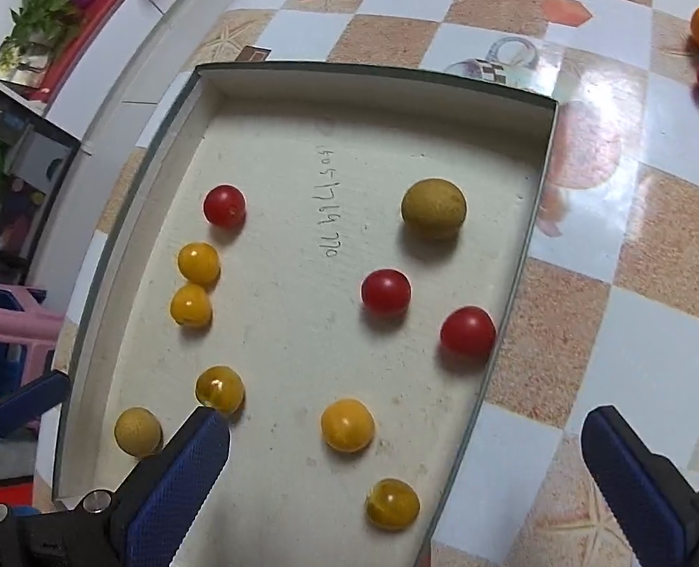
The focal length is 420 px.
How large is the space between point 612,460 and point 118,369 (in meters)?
0.258

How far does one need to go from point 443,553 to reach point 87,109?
156.3 centimetres

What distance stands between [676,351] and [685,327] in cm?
1.2

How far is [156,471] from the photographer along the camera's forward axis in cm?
8.2

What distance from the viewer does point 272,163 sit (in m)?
0.222

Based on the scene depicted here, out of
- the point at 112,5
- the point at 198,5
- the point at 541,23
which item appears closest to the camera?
the point at 541,23

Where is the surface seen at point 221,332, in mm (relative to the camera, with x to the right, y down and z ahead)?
(-66, 25, 208)

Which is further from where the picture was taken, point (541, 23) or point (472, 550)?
point (541, 23)

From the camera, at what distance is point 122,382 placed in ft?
0.751

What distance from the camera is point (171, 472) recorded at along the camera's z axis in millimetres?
83

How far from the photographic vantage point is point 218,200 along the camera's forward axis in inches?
8.06

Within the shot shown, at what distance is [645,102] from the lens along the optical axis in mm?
166

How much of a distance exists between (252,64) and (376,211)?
0.112 metres

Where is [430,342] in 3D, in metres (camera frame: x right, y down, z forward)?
(0.034, 0.025, 0.174)

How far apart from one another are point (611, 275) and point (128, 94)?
1.594 meters

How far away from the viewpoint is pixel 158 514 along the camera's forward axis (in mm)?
74

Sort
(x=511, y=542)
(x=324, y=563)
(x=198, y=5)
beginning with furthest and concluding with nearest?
1. (x=198, y=5)
2. (x=324, y=563)
3. (x=511, y=542)

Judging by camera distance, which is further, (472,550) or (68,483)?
(68,483)

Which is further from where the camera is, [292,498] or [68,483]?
[68,483]

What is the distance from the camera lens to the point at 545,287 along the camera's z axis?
0.166 m

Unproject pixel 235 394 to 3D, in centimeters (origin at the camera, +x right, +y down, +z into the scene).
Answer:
(-5.4, 5.1, 18.8)

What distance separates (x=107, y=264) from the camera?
0.214m

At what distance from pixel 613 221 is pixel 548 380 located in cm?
7.8
